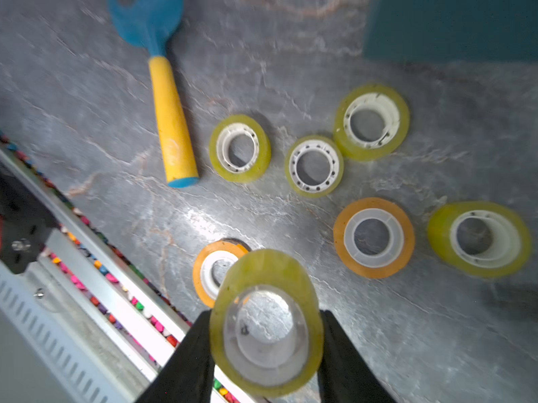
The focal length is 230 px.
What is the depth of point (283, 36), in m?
0.185
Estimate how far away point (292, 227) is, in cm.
18.3
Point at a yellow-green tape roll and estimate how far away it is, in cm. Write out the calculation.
Pixel: (269, 368)
Edge pixels: (209, 323), (322, 323)
Size in the image = 322 − 209 = 113 px
Physical size ≈ 3.9 cm
Depth = focal length × physical size / size in the image = 230 × 3.9 / 113 = 7.9 cm
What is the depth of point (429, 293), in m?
0.163
